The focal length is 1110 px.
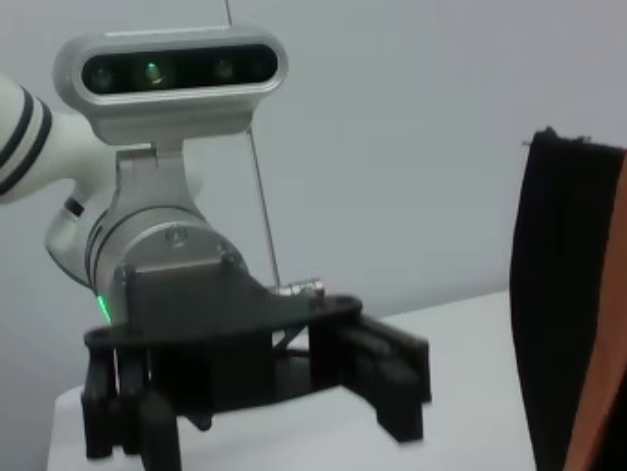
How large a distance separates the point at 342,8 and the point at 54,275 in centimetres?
31.1

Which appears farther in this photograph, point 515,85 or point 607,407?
point 515,85

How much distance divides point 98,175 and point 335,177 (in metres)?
0.306

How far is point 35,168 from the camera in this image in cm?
60.0

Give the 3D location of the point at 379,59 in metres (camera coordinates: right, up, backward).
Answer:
(0.053, 0.141, -0.888)

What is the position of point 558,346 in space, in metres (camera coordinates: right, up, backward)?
(0.063, -0.028, -0.292)

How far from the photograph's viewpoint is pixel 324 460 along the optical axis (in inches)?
25.67

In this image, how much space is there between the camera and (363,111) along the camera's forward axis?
2.932 ft

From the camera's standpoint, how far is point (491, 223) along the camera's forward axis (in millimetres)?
930

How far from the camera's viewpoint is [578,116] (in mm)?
927

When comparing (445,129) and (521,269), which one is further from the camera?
(445,129)

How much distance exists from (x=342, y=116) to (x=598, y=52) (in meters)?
0.217

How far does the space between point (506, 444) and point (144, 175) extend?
0.256m

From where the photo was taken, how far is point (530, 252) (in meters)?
0.297

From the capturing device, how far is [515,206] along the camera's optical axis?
931mm

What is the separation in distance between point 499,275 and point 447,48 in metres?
0.194

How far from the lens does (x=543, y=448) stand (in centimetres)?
30.2

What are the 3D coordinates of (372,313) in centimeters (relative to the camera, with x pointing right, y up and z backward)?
(4.9, -6.5, -92.8)

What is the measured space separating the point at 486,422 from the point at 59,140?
29.6cm

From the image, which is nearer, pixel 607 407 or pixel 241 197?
pixel 607 407

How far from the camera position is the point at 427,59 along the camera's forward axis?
89.5 cm
